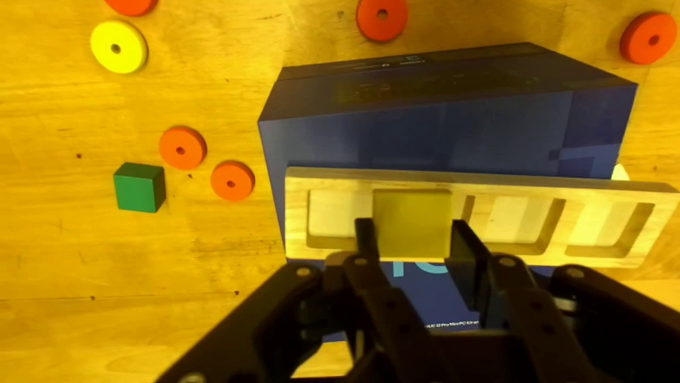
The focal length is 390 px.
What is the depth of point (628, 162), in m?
0.352
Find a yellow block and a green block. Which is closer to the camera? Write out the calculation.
Yellow block: at (411, 211), depth ≈ 15.9 cm
Green block: at (138, 178), depth ≈ 31.9 cm
Comparison: 15.9 < 31.9
Closer to the camera: yellow block
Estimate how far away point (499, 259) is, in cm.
12.8
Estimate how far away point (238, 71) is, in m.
0.301
